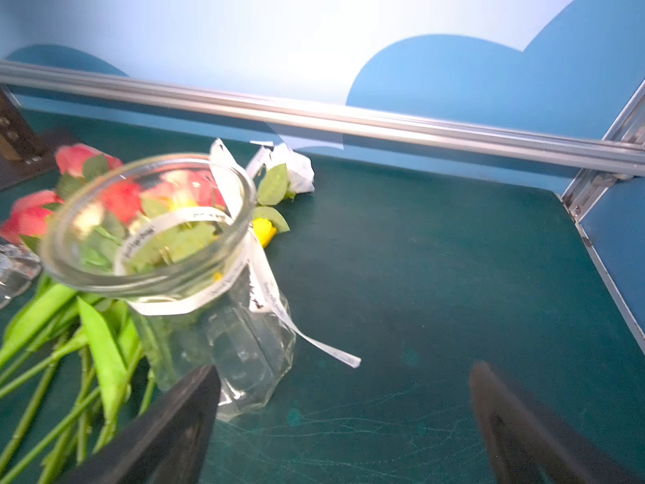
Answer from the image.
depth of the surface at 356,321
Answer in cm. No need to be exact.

About 30 cm.

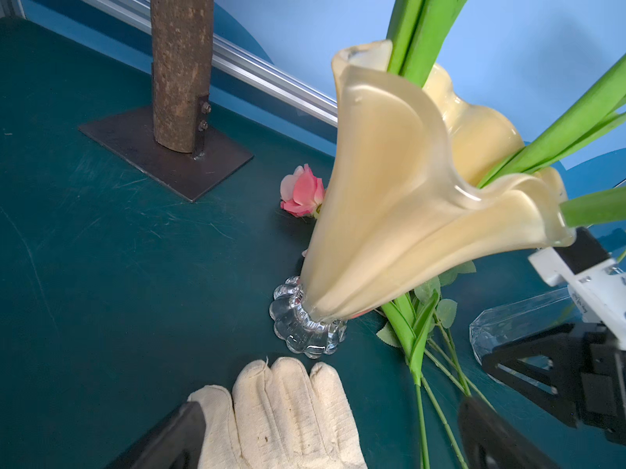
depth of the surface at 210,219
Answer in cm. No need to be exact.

About 31 cm.

